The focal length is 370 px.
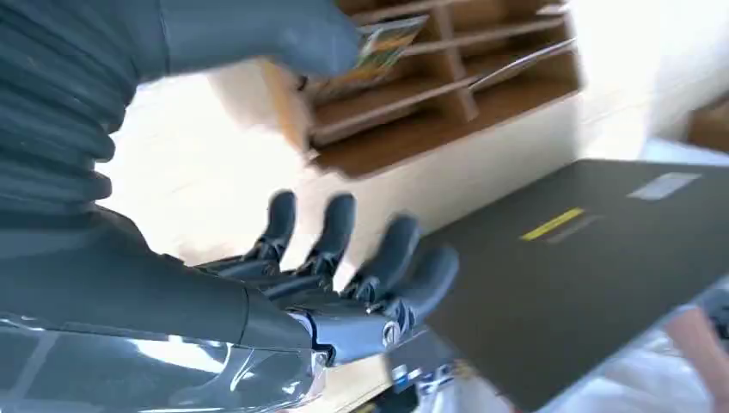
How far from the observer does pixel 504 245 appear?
0.362 meters

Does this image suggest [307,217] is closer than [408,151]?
No

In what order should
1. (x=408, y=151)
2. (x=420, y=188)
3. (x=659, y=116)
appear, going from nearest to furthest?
(x=408, y=151) → (x=420, y=188) → (x=659, y=116)

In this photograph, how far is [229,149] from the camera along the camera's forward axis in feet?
0.953

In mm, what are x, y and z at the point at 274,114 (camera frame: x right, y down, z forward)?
(-71, -75, 294)

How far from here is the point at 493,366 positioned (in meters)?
0.231

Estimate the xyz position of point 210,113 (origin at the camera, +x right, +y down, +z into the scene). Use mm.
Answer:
(-113, -70, 271)

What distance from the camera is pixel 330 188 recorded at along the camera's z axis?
13.81 inches

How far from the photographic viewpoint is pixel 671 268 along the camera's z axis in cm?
26.2

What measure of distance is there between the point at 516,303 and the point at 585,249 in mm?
90

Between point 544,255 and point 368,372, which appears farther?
point 368,372

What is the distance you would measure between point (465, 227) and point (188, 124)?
30.2 centimetres

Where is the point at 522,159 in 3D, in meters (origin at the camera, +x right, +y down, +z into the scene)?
(0.196, -0.062, 0.463)

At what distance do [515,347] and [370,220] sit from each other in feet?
0.638

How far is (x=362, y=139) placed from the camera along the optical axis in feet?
0.827

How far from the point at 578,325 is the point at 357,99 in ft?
0.687

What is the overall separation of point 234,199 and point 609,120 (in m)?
0.504

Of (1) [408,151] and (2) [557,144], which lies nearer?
(1) [408,151]

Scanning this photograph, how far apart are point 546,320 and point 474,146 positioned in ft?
0.710

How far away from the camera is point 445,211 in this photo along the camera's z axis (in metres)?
0.441

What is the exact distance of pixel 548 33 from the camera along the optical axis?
0.287 m

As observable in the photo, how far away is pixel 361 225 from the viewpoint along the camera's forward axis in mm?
390

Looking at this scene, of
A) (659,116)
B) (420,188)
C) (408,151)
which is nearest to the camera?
(408,151)
